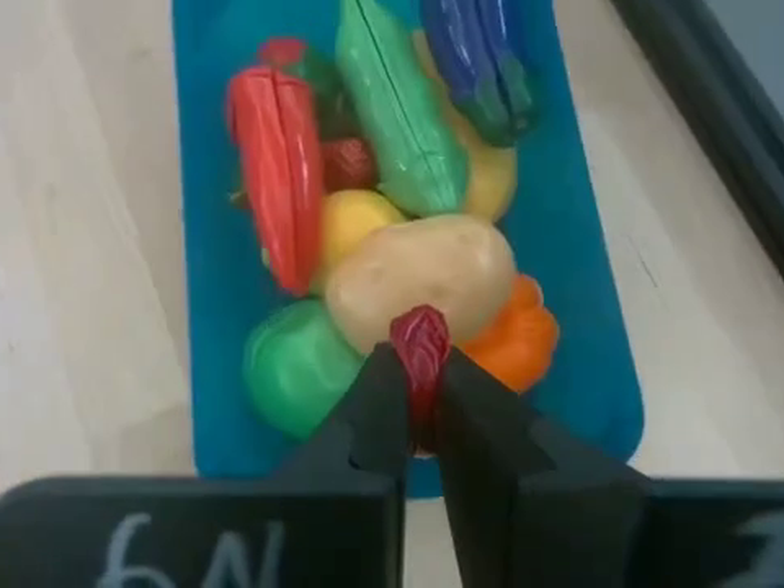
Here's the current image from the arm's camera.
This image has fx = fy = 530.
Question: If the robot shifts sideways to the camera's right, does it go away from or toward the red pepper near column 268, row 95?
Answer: Away from

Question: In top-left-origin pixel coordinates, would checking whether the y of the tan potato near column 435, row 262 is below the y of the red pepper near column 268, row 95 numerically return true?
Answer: No

